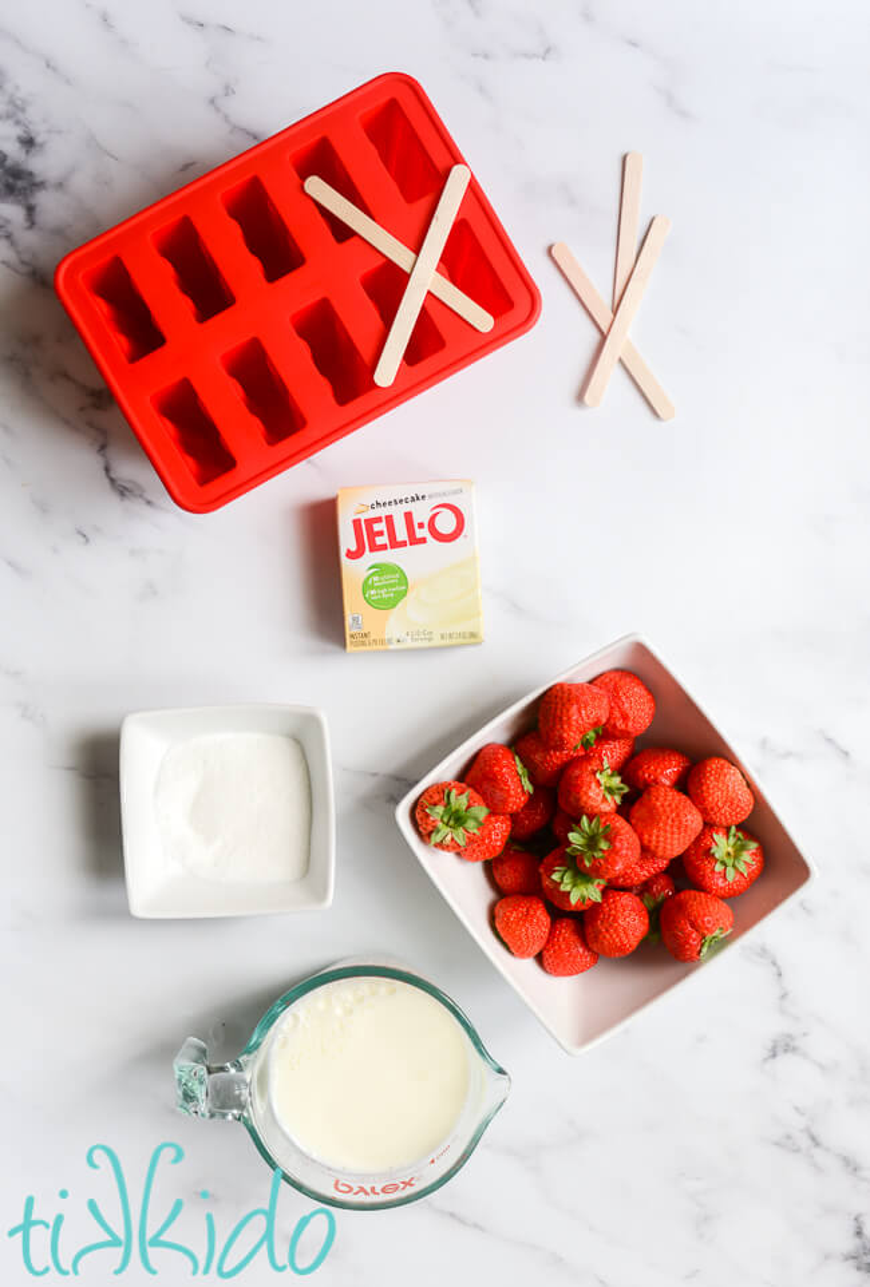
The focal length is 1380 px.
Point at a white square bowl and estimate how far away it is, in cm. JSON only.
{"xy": [649, 965], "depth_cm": 71.1}
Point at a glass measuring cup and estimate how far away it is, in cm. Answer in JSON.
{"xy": [283, 1151], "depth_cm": 69.6}
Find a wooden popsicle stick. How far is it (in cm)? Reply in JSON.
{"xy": [422, 276], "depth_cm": 65.6}
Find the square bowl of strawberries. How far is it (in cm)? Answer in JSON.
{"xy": [601, 840], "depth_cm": 67.6}
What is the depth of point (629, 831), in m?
0.681
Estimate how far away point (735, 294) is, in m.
0.742
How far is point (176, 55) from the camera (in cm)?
72.5
